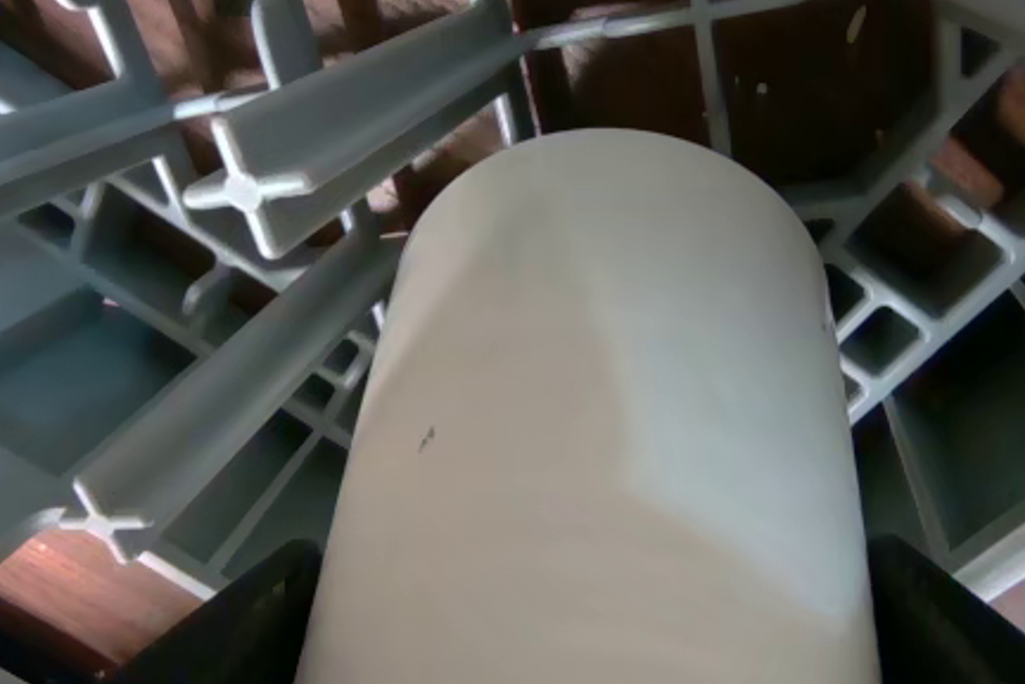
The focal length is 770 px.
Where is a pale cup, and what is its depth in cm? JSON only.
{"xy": [606, 359], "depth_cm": 8.1}
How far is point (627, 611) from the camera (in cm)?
6.6
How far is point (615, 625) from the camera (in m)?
0.065
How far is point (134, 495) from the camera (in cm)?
9.5
